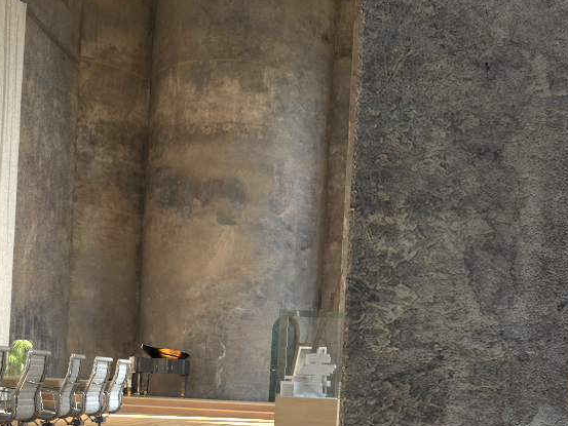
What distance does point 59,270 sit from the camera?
23154mm

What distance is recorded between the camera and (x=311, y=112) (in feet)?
81.6

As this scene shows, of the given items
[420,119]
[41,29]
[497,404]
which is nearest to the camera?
[497,404]

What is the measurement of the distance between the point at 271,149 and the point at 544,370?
2246cm

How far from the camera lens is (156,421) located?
1676 centimetres

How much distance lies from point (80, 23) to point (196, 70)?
3265 mm

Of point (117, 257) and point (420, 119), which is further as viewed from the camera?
point (117, 257)

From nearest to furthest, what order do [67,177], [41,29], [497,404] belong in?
[497,404], [41,29], [67,177]

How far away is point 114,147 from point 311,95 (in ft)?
17.7

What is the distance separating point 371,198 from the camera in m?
1.76

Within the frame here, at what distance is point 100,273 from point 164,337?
2.48 m

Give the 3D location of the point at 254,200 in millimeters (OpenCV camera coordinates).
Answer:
(-752, -286, 23658)

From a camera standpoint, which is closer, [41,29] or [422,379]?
[422,379]

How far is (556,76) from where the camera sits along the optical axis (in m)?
1.76

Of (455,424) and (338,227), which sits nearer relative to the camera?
(455,424)

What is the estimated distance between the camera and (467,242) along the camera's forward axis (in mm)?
1721

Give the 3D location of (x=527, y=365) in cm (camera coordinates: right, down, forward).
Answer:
(46, 28, 166)

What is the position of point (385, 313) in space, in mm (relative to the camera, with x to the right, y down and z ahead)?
(193, 189, 1712)

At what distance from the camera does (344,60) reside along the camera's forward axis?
85.4ft

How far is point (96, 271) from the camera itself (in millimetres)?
24249

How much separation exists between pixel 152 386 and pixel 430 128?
74.1ft

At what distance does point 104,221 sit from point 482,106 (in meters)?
23.4

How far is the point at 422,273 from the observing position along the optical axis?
1.72 meters
